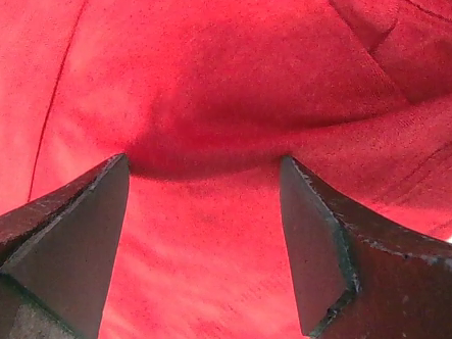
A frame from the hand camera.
the red cloth at (209, 25) forward distance from tips along the gripper's axis: 30 mm
the red cloth at (209, 25) lateral position vs fingertips: 3 mm to the right
